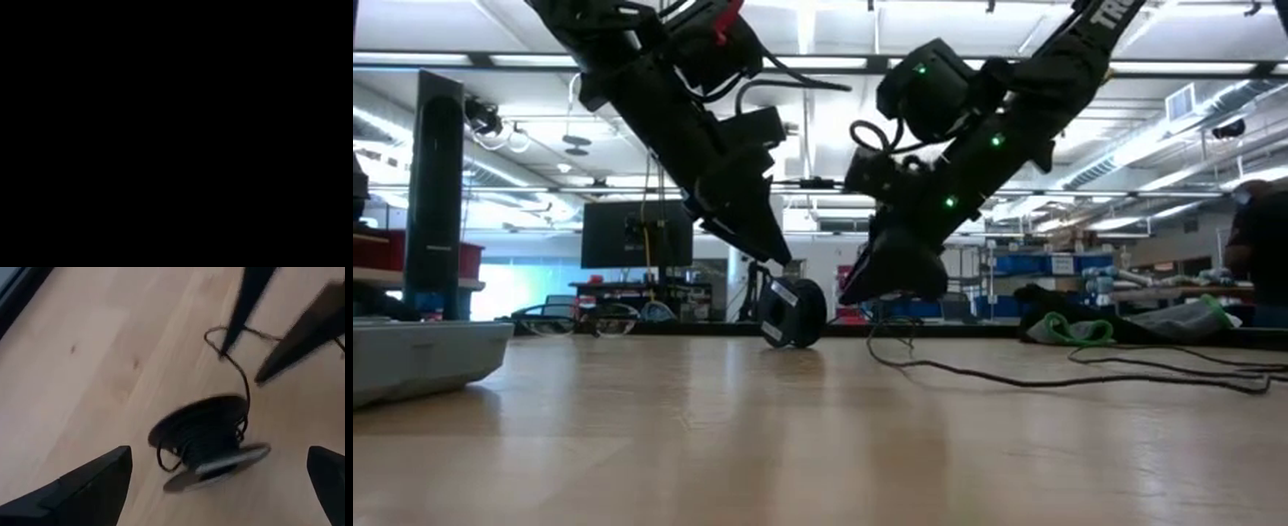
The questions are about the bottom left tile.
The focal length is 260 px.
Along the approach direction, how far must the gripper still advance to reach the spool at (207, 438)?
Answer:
Something like 4.4 centimetres.
